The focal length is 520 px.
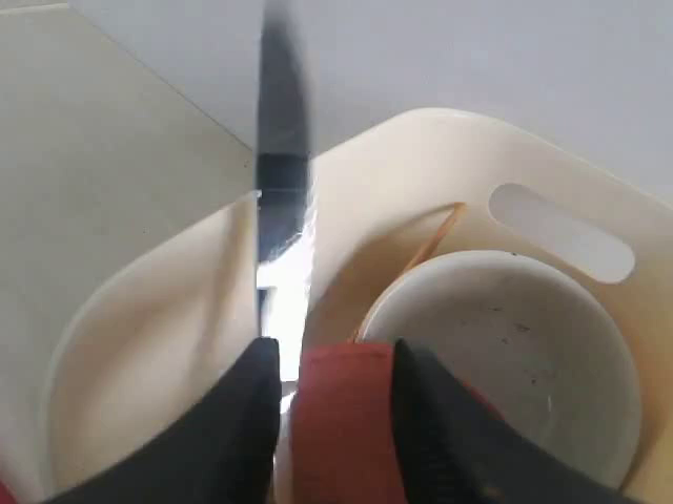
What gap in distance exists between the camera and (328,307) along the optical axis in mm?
288

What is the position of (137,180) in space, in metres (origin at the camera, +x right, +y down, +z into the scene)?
(-0.147, -0.039, 0.388)

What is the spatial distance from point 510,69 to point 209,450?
0.847 ft

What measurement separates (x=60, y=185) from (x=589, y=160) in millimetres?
337

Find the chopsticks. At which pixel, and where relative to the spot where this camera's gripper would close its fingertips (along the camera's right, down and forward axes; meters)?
(430, 244), offset (0.053, -0.027, 0.176)

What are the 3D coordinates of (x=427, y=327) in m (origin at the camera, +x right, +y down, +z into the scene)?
(0.049, 0.050, 0.274)

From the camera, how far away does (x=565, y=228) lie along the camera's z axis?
0.920ft

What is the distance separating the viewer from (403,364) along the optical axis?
0.360 ft

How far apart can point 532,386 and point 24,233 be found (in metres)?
0.311

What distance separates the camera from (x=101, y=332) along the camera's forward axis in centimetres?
13.7

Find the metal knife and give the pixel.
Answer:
(283, 210)

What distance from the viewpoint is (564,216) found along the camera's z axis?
0.916 feet

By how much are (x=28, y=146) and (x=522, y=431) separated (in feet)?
1.251

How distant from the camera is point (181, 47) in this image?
0.466 meters

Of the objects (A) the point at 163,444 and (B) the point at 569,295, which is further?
(B) the point at 569,295

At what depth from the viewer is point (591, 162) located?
0.266 meters

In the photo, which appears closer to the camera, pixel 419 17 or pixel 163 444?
pixel 163 444

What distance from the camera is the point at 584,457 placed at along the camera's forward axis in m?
0.234

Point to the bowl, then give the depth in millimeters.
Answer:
(506, 356), 277 millimeters

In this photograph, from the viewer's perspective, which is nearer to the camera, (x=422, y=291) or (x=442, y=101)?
(x=422, y=291)
